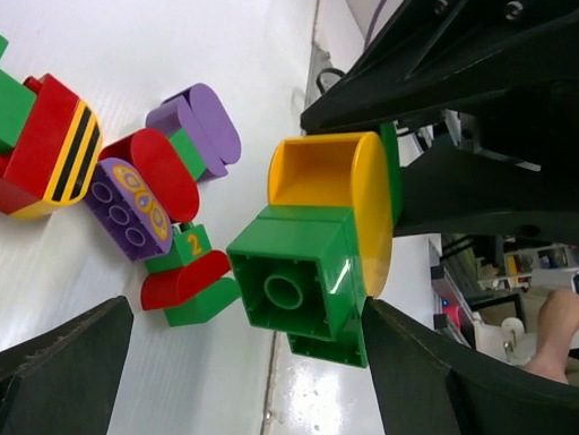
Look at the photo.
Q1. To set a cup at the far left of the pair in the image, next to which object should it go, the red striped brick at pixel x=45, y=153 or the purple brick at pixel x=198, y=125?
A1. the red striped brick

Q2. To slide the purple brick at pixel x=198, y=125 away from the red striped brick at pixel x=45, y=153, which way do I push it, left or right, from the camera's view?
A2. right

